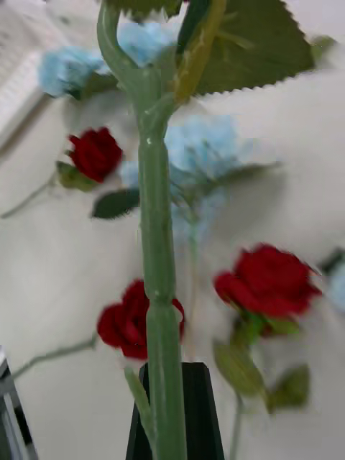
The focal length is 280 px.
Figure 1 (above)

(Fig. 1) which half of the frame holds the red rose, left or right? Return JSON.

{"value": "left"}

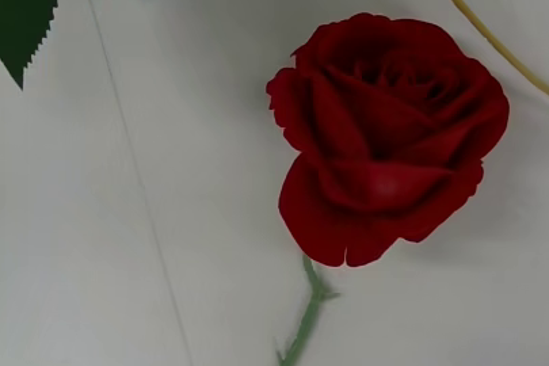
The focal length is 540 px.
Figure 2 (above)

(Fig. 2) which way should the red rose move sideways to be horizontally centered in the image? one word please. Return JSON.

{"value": "left"}

